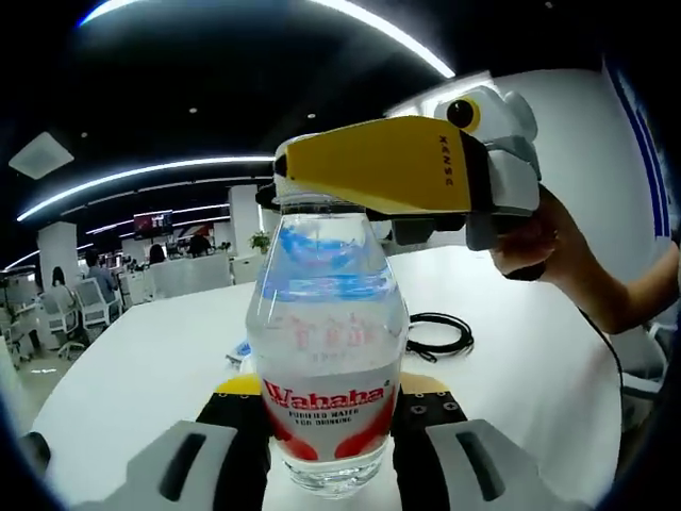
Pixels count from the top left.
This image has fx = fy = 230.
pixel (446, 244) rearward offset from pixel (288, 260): 93 inches.
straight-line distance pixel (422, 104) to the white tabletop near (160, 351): 131 inches.
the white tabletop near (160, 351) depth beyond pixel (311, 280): 10 inches.
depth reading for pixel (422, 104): 87 inches.
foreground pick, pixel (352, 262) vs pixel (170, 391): Pixel (352, 262).
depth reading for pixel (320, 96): 99 inches.
